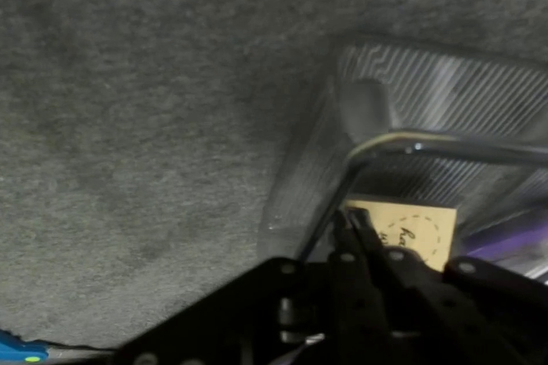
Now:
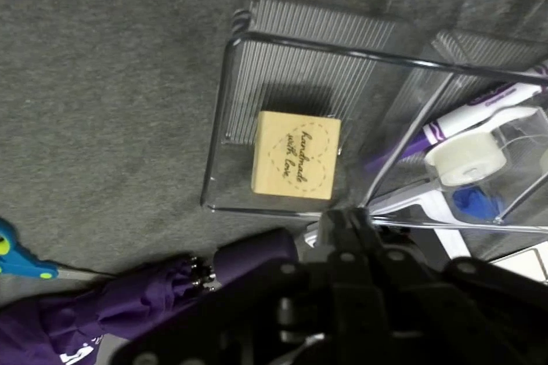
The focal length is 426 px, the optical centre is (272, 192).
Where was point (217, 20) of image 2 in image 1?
[312, 70]
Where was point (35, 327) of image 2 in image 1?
out of view
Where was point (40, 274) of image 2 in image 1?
[26, 358]
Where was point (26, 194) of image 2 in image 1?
[3, 281]
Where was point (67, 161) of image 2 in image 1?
[61, 245]
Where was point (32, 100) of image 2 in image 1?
[8, 177]
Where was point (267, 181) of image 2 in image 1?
hidden
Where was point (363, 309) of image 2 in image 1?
on the gripper
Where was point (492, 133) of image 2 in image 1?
out of view
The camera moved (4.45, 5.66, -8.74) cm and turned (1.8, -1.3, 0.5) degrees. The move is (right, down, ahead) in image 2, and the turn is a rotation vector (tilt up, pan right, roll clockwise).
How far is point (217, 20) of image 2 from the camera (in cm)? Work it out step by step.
Same point in image 1: (312, 70)
Lens distortion: small
Corrected for the turn = (312, 70) rotated by (-1.8, 1.3, -0.5) degrees = (320, 84)
Shift in x = 320 - 217 = 103 px
Pixels from centre = 320 - 272 = 48 px
Depth = (focal length * move right - pixels from centre * move ahead) / shift = (426 * 4.45 - 48 * (-8.74)) / 103 = (1895.7 - (-419.52)) / 103 = 2315.22 / 103 = 22.5 cm
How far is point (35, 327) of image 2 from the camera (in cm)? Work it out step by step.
Same point in image 1: out of view, so can't triangulate
Estimated depth ~ 43.3 cm
